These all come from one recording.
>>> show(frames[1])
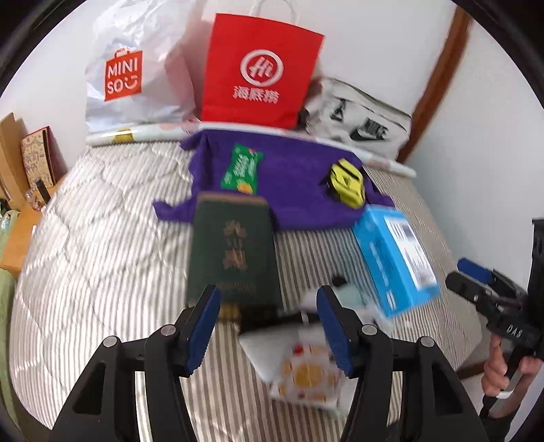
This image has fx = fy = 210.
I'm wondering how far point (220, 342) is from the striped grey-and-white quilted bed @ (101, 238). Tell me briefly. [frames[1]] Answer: It comes to 7.9 inches.
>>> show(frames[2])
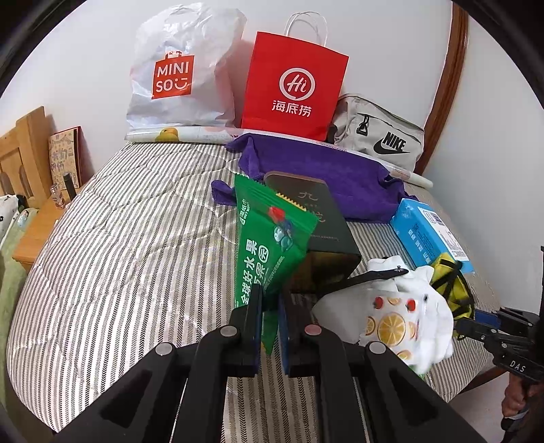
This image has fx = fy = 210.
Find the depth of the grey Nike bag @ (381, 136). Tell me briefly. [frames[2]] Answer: The camera is 18.4 inches from the grey Nike bag @ (381, 136).
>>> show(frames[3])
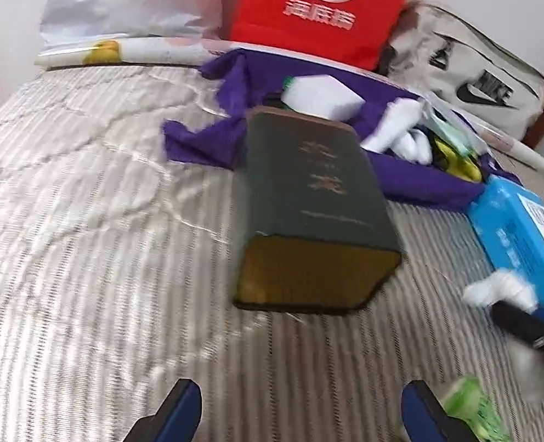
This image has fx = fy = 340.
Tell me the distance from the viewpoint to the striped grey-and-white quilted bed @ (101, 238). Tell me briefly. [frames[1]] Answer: Roughly 8.3 inches from the viewpoint.
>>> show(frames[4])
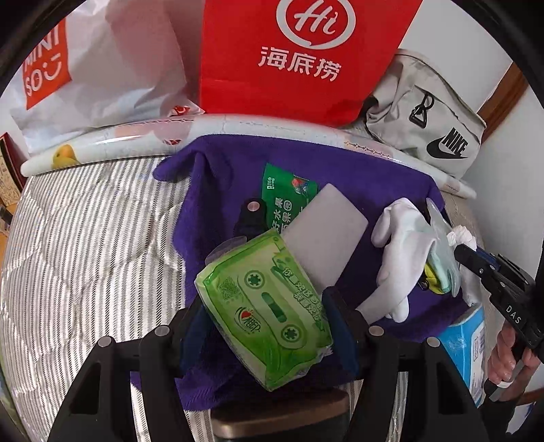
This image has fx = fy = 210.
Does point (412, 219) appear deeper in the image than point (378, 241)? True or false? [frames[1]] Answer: True
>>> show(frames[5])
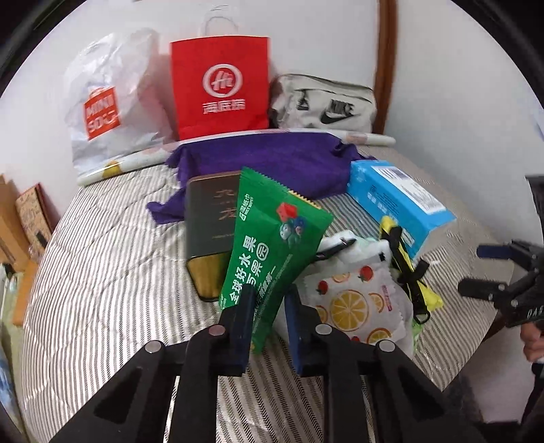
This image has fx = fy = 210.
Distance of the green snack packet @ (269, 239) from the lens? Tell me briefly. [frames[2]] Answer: The depth is 3.9 inches.
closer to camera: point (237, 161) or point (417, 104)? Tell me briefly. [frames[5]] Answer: Point (237, 161) is closer to the camera.
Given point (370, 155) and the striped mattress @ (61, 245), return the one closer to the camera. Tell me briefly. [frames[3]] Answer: It looks like the striped mattress @ (61, 245) is nearer.
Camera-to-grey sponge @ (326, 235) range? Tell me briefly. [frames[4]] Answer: 5.5 inches.
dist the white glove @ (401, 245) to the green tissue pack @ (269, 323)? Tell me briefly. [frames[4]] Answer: Straight line: 5.0 inches.
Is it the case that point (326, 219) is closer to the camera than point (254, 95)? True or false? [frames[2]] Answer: True
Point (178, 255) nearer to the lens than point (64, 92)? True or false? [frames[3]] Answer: True
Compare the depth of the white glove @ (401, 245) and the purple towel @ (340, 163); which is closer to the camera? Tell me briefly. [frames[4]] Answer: The white glove is the nearer one.
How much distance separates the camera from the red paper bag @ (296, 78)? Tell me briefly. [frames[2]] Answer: The depth is 14.9 inches.
